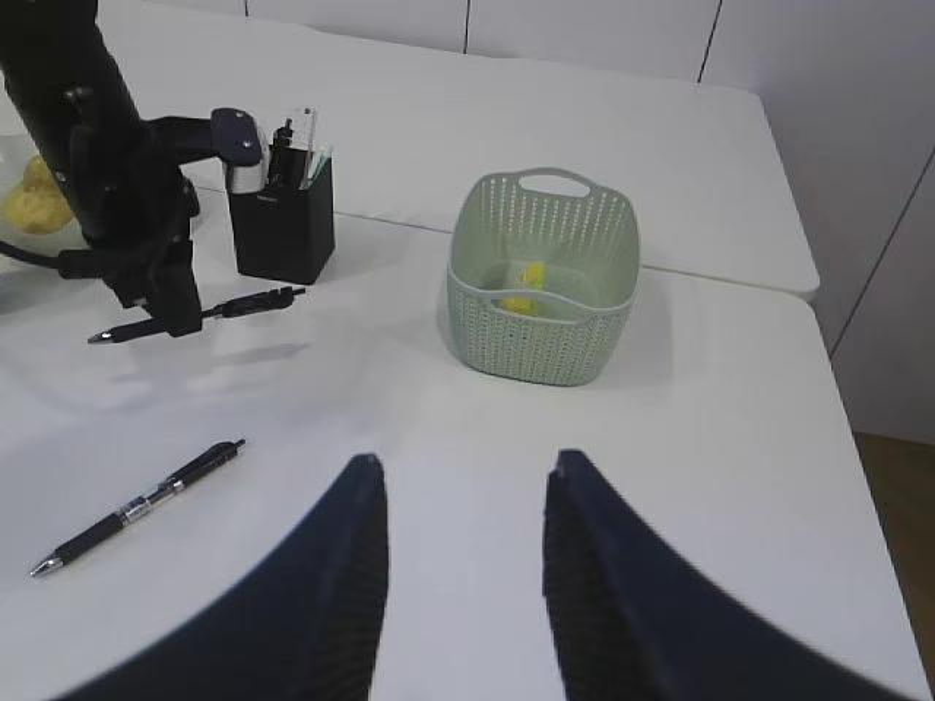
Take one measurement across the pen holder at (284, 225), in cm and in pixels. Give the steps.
Actual size ~ 9.2 cm
Edges: (233, 228), (332, 221)
Size in pixels = sqrt((332 - 233)**2 + (228 - 221)**2) = 99 px
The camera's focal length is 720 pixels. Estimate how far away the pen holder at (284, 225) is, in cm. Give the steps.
Distance = focal length * actual size / size in pixels = 720 * 9.2 / 99 = 66.9 cm
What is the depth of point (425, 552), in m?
0.464
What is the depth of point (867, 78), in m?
1.127
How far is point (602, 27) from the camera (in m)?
1.163
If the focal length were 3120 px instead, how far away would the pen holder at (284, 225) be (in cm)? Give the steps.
Distance = focal length * actual size / size in pixels = 3120 * 9.2 / 99 = 289.9 cm
